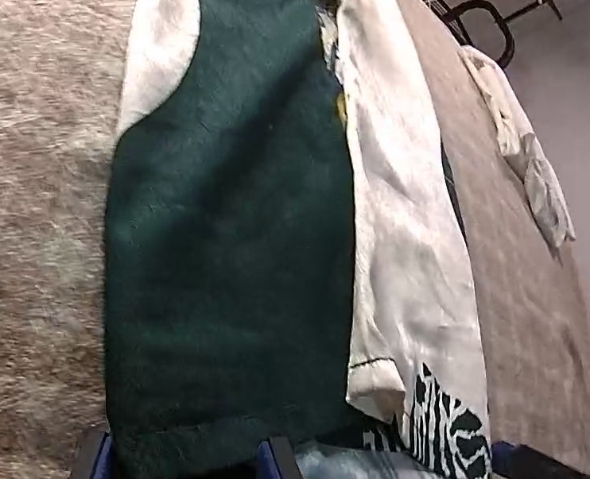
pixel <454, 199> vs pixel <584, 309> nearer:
pixel <454, 199>
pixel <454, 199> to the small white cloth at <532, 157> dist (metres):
0.33
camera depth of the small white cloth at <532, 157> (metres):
0.58
